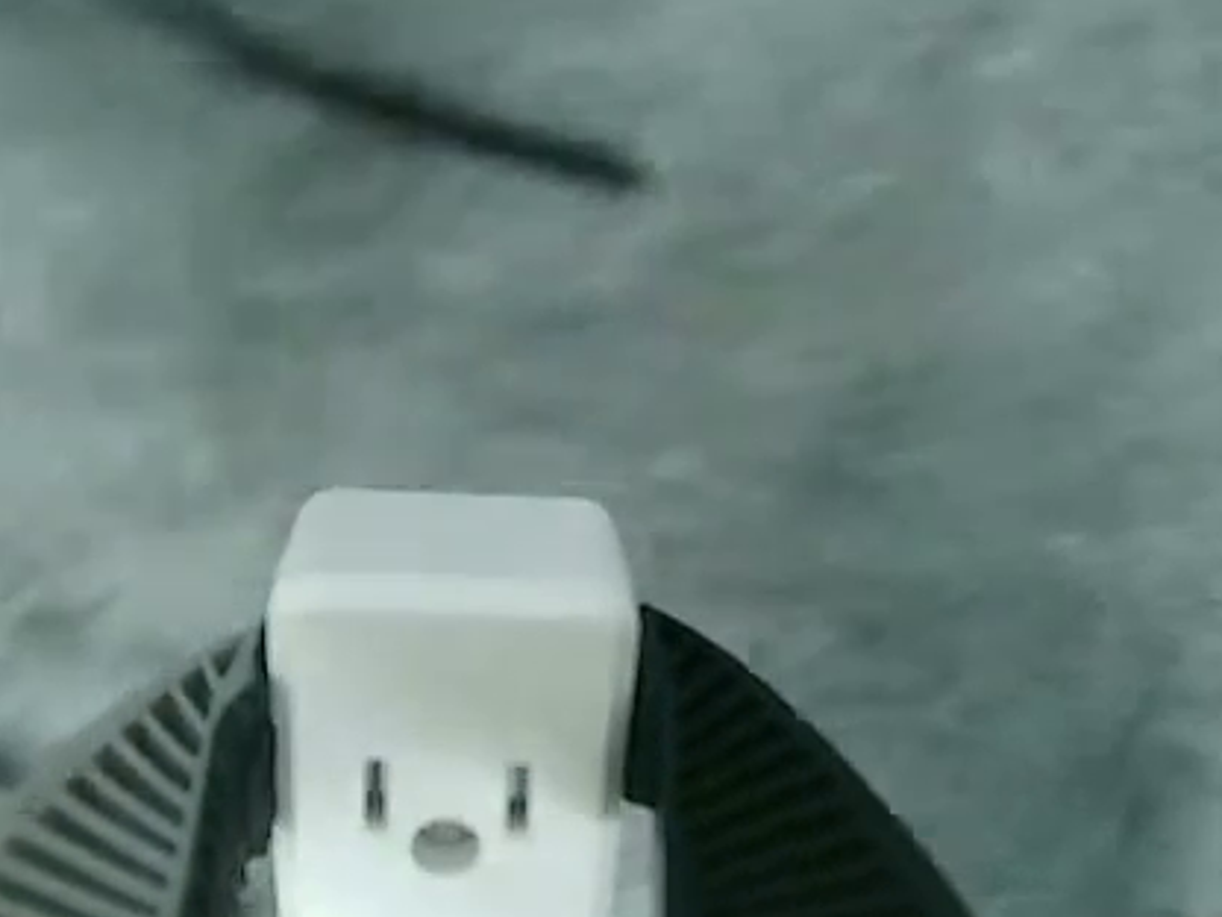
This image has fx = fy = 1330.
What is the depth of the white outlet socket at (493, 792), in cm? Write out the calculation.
Physical span ≈ 3.0 cm
Opposite edges: (276, 784), (623, 797)
Span in pixels = √((623 - 276)² + (797 - 784)²) = 347 px
Distance = focal length · physical span / span in pixels = 1330 · 3.0 / 347 = 11.5 cm
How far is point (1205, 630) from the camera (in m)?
0.201
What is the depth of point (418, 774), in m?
0.115
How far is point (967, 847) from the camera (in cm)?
23.0
